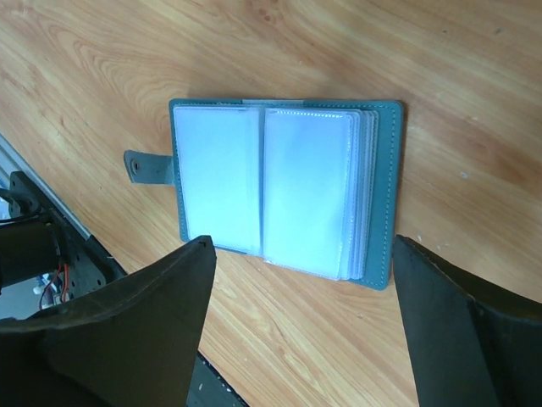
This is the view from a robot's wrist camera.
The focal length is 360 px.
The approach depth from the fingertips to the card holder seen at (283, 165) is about 3 inches.
